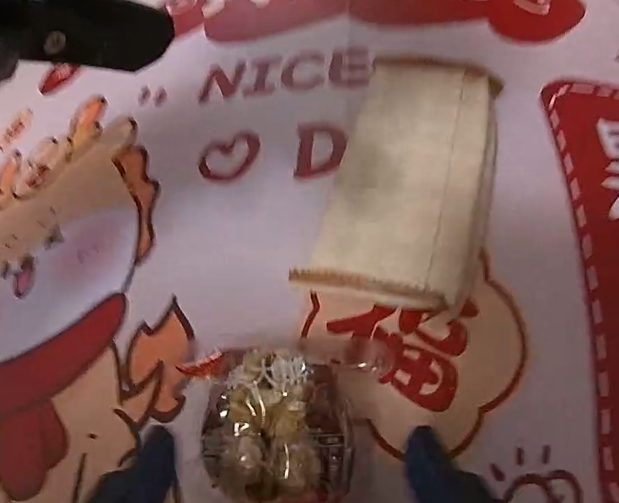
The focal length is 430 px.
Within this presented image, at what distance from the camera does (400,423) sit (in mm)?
128

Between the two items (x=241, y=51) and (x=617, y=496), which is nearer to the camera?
(x=617, y=496)

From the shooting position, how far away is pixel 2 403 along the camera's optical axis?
6.46 inches

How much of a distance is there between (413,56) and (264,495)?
0.209 m

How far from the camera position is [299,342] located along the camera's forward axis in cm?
14.8

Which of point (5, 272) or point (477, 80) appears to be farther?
point (5, 272)

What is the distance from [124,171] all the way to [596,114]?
0.243 meters

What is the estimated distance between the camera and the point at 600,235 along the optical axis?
14.2cm

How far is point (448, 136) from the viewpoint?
0.517ft

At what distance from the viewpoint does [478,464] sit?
117 mm

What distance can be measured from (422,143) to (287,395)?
4.26 inches

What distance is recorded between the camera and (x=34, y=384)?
16.4 cm

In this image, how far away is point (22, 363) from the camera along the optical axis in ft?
0.561

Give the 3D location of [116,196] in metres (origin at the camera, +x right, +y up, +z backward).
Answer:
(-0.098, 0.031, -0.200)

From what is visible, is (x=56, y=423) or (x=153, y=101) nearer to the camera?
(x=56, y=423)

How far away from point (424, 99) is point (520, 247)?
0.241 ft

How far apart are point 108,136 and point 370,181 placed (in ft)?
0.528

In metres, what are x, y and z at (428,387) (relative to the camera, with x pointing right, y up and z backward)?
(0.040, -0.044, -0.132)

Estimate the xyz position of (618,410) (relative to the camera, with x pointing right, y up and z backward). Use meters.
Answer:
(0.112, -0.050, -0.113)

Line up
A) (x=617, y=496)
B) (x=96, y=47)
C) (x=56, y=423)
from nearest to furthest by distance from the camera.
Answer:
1. (x=96, y=47)
2. (x=617, y=496)
3. (x=56, y=423)

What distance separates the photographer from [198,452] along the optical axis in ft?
0.448

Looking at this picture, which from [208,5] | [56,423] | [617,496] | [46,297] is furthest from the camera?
[208,5]

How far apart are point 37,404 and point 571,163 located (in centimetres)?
26.7
